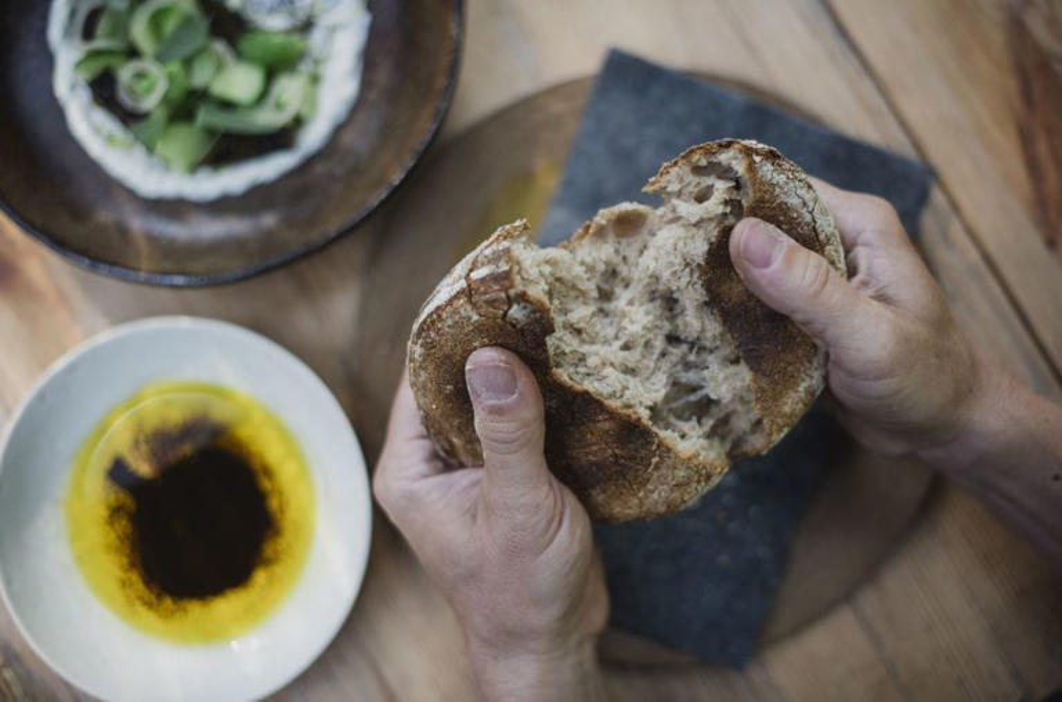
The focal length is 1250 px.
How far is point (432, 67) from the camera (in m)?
0.484
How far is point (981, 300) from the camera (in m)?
0.508
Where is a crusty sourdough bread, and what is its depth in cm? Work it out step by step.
Position in the image: (636, 335)
Edges: (429, 430), (840, 243)
Apparent span = √((840 − 429)² + (430 − 243)²) = 452 px
Actual span ≈ 14.8 cm
Distance = focal length × actual span ÷ apparent span = 1250 × 14.8 ÷ 452 = 40.9 cm
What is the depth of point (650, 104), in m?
0.504
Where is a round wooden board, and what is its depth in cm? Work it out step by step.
Position in the image: (523, 187)
Edges: (415, 178), (863, 576)
Apparent span = √((863 − 415)² + (576 − 178)²) = 599 px
Actual span ≈ 24.1 cm
Distance = focal length × actual span ÷ apparent span = 1250 × 24.1 ÷ 599 = 50.3 cm
